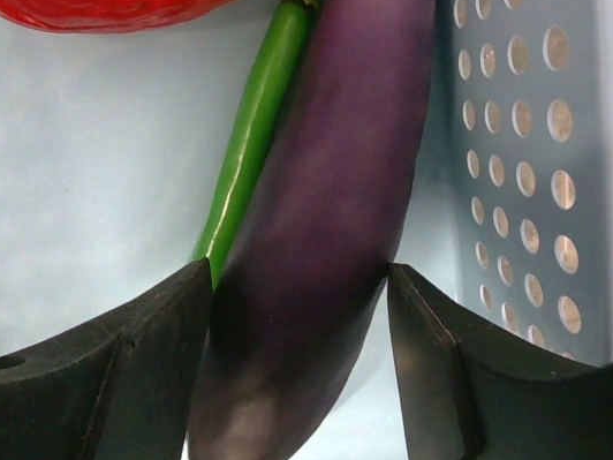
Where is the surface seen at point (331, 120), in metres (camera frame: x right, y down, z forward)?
(0.007, -0.029, 0.133)

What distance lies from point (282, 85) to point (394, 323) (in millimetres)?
76

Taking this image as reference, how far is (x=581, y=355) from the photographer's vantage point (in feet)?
0.369

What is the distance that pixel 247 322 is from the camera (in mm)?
135

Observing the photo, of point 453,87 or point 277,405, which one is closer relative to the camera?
point 277,405

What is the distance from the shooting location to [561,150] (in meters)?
0.104

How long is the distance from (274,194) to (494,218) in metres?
0.065

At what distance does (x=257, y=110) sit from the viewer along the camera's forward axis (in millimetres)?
149

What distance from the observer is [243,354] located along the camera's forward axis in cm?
13.5

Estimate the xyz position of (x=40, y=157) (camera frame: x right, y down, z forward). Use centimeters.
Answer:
(-8.8, -2.4, 16.7)

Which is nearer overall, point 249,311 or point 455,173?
point 249,311

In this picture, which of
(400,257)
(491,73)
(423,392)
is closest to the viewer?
(423,392)

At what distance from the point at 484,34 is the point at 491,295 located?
0.080m

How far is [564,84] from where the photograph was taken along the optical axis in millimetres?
98

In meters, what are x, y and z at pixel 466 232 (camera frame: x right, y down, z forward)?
(0.055, 0.001, 0.171)

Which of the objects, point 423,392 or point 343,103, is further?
point 343,103

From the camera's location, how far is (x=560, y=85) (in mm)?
100

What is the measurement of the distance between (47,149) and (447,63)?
0.134 metres

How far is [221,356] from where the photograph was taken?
0.137 meters

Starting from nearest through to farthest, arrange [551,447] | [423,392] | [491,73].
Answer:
[551,447]
[423,392]
[491,73]

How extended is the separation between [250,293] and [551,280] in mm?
76

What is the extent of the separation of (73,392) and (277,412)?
78 mm

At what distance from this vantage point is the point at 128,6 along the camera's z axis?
0.377 ft
